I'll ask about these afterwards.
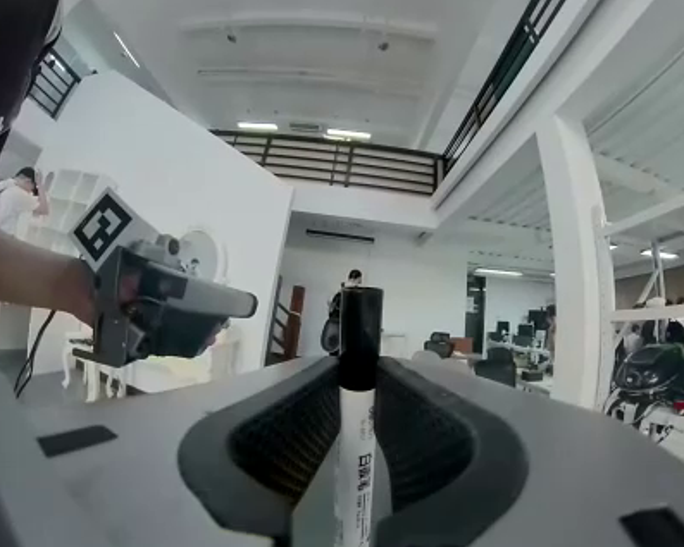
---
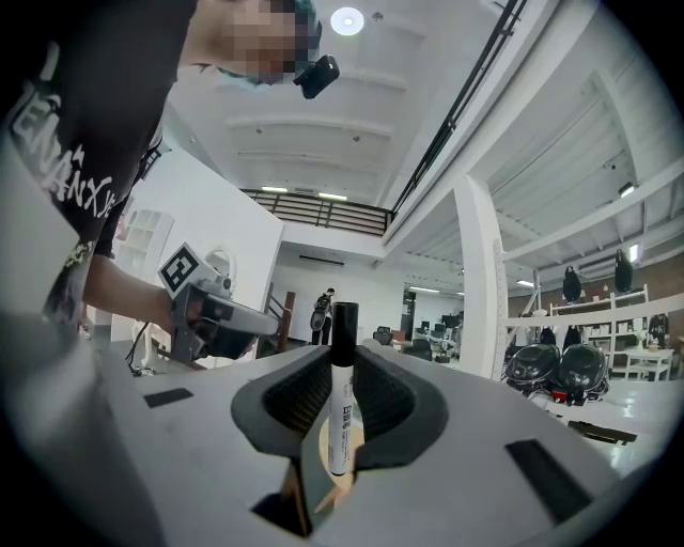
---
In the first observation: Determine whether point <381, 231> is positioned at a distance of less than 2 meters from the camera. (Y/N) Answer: N
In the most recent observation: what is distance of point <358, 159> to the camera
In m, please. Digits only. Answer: 5.02
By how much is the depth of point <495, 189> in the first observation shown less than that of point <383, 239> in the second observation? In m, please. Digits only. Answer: 1.13
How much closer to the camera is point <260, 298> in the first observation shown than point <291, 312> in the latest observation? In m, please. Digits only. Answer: 1.14
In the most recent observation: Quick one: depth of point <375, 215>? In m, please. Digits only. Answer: 3.90
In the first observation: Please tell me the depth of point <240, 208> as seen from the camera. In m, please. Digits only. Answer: 2.10
